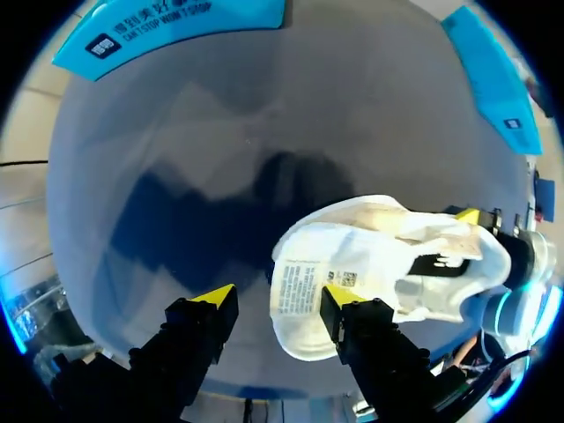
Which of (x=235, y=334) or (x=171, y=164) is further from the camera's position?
(x=235, y=334)

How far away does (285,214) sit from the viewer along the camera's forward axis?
188mm

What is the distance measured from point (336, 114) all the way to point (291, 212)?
0.117 meters

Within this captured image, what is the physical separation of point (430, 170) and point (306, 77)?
195mm

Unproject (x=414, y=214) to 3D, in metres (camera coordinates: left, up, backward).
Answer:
(-0.152, 0.001, -0.172)

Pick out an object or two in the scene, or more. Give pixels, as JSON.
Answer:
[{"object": "raised tongue", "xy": [300, 285]}]

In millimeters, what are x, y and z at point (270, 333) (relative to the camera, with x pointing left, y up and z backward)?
(13, -157, -212)

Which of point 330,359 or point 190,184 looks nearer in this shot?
point 190,184

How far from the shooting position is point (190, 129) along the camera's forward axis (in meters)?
0.170

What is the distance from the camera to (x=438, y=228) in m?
0.167

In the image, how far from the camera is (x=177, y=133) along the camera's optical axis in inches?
6.69

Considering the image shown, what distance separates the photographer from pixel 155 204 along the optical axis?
182mm

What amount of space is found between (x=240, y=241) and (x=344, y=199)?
0.117 m

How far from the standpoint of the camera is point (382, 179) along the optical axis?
7.23 inches

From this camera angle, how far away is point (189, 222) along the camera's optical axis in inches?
7.35

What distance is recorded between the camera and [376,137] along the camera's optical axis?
17.6 centimetres

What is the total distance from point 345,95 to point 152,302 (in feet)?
1.210
